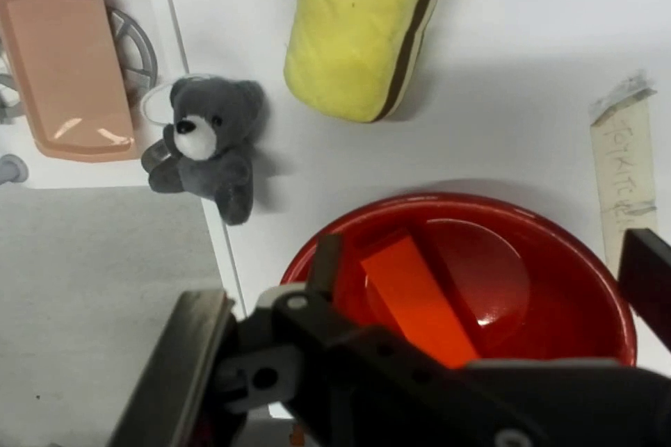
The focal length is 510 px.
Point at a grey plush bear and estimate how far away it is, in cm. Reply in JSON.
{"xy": [203, 147], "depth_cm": 21.7}
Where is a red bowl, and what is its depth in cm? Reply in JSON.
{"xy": [528, 286], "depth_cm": 26.2}
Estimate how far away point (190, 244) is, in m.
1.261
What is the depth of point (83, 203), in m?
1.254
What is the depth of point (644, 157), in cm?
23.2
